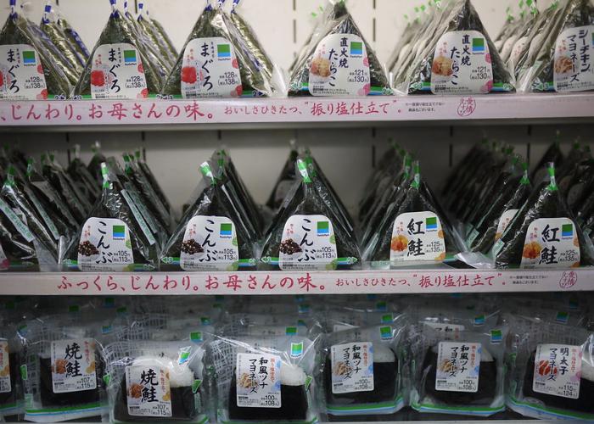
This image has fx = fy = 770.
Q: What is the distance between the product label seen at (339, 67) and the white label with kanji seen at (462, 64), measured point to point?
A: 4.9 inches
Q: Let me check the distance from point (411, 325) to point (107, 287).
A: 13.4 inches
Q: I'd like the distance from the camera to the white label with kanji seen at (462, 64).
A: 30.8 inches
